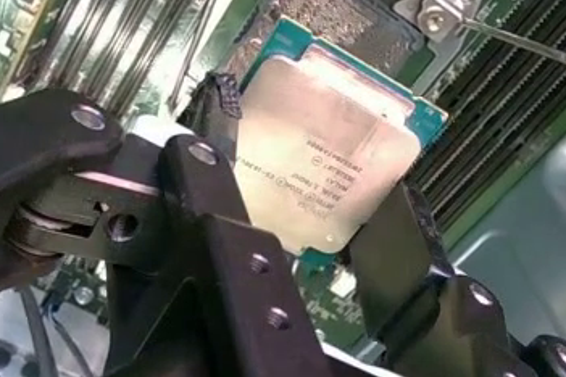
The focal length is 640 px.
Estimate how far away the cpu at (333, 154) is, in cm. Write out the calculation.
Actual span ~ 4.5 cm
Edge pixels: (242, 81), (385, 196)
Apparent span = sqrt((385 - 242)**2 + (196 - 81)**2) = 184 px
Depth = focal length * actual span / apparent span = 640 * 4.5 / 184 = 15.7 cm
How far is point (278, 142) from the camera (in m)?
0.149
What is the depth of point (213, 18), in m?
0.206
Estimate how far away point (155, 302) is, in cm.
10.0
